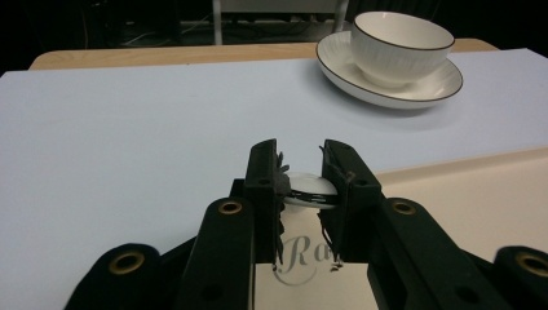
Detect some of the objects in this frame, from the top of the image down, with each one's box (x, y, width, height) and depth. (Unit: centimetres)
- white bowl: [350, 12, 105, 76], 28.8 cm
- white saucer: [317, 31, 146, 77], 38.3 cm
- beige tray: [256, 147, 292, 163], 23.7 cm

